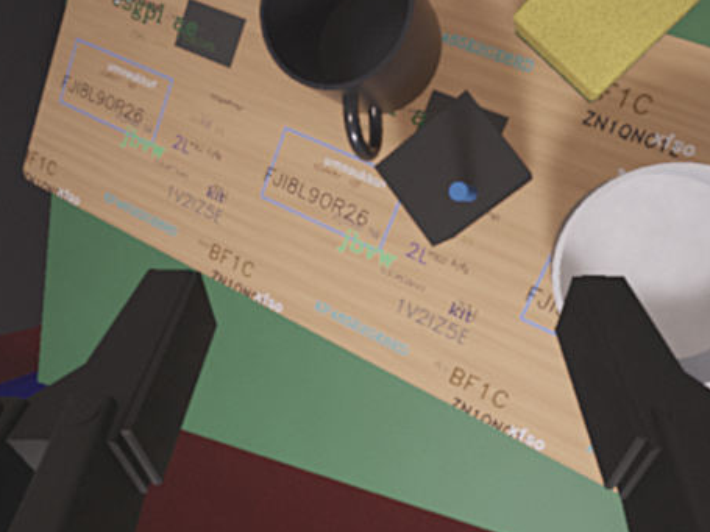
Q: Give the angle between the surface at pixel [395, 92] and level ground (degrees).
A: 90
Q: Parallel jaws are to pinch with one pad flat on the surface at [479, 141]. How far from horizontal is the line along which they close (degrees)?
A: 90
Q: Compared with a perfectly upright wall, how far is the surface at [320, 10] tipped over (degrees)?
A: 0
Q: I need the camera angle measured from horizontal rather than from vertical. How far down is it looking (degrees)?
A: 69
